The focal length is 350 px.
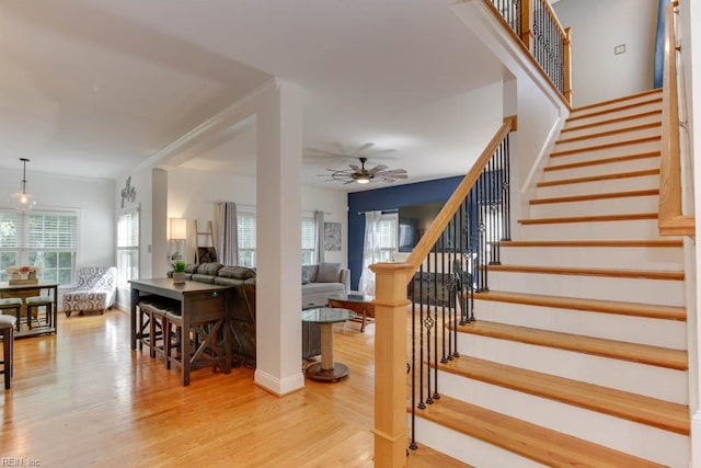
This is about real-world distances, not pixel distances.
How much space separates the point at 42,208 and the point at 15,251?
86cm

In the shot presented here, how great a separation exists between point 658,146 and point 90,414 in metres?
5.01

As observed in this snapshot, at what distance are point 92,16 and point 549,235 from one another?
3524mm

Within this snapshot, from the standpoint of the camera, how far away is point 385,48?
257 cm

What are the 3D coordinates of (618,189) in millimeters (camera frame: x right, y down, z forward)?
(2156, -361, 2832)

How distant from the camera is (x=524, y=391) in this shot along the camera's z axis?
1.75 metres

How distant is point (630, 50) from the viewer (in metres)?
4.92

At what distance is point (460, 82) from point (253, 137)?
268cm

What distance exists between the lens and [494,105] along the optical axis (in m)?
3.65

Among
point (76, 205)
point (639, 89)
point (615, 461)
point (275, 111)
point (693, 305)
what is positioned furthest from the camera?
point (76, 205)

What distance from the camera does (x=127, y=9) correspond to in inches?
83.5

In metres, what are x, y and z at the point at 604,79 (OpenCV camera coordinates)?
(3.69, -2.25, 5.12)

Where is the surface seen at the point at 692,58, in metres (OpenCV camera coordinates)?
(1.05, -0.54, 1.08)

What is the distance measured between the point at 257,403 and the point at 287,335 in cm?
56

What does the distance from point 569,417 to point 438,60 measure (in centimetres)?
249

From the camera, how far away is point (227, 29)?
233cm

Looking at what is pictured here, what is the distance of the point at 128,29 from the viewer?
7.57 feet

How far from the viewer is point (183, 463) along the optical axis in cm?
204

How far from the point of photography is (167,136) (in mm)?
4547

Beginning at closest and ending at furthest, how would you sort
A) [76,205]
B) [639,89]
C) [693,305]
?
1. [693,305]
2. [639,89]
3. [76,205]

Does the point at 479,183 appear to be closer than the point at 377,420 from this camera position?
No

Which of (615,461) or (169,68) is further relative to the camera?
(169,68)

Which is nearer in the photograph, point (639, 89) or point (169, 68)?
point (169, 68)
